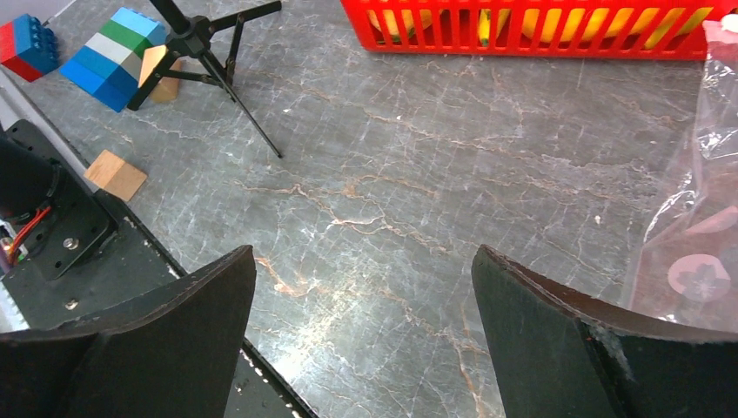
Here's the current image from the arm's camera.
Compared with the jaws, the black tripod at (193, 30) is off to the left.
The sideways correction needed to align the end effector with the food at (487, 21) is 95 millimetres to the right.
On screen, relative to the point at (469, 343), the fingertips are higher.
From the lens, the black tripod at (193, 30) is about 299 millimetres away.
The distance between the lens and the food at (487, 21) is 289 millimetres.
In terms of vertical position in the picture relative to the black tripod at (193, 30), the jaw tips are further down.
